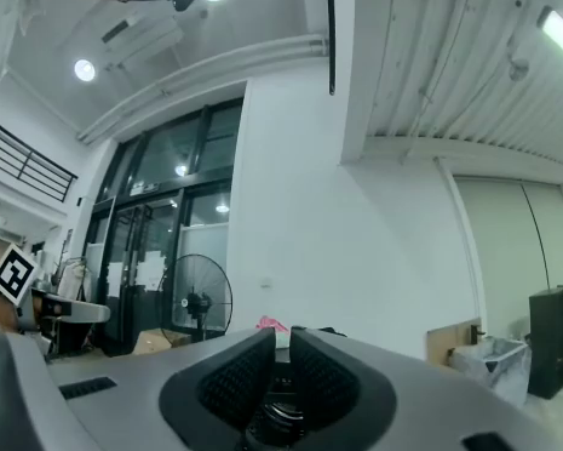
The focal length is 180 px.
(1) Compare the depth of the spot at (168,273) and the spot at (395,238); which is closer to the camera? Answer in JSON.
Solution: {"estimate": "spot at (395,238)"}
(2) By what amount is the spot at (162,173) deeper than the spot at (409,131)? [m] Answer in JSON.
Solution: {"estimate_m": 1.36}
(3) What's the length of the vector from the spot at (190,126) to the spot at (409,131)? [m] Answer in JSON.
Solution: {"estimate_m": 3.96}
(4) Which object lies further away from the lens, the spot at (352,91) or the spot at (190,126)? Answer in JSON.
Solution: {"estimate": "spot at (190,126)"}
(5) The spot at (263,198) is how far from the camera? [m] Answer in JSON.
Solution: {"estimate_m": 1.92}
